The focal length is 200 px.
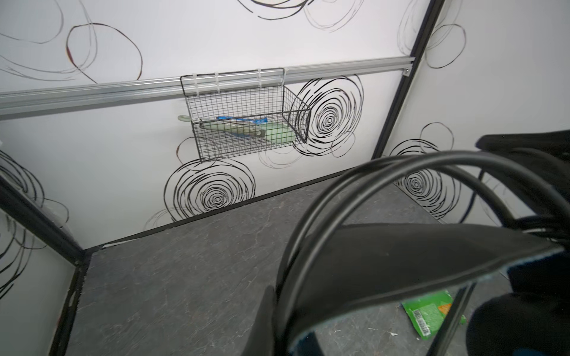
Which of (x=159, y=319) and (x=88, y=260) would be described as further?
(x=88, y=260)

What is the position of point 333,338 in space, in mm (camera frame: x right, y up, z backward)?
(118, -345, -466)

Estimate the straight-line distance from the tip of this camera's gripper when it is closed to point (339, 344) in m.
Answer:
0.490

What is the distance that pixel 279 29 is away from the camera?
1.652 feet

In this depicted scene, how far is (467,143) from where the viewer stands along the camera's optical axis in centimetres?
64.5

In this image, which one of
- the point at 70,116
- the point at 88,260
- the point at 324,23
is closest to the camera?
the point at 70,116

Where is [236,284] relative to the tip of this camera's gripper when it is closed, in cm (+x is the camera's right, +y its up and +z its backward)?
(-12.7, -21.4, -45.3)

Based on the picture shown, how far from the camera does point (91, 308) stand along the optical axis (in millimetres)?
494

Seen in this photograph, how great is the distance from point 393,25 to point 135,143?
0.830m

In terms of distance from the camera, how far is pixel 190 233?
25.79 inches

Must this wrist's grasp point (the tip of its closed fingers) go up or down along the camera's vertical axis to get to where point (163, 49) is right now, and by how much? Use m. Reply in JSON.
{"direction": "up", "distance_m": 0.322}

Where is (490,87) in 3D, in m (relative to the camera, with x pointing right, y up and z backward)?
(0.591, 0.251, -0.565)

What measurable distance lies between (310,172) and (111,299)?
2.433 feet

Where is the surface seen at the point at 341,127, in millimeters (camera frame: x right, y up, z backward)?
(236, 202, -797)

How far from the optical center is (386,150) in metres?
0.935

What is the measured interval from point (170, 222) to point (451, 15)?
1.113 m

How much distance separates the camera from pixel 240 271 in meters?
0.571

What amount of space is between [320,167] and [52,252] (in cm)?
89.7

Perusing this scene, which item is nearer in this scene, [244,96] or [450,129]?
[244,96]

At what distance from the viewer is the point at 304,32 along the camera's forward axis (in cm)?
52.9

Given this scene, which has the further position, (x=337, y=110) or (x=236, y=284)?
(x=337, y=110)

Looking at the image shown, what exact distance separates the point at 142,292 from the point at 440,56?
44.12 inches

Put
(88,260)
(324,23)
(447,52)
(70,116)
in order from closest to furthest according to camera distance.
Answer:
(70,116)
(324,23)
(88,260)
(447,52)

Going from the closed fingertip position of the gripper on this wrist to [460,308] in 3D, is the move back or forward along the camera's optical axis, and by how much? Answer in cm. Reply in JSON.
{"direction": "forward", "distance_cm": 4.2}

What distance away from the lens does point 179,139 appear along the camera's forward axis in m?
0.572

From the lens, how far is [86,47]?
39.0cm

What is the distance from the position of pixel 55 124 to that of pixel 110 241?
38.3 centimetres
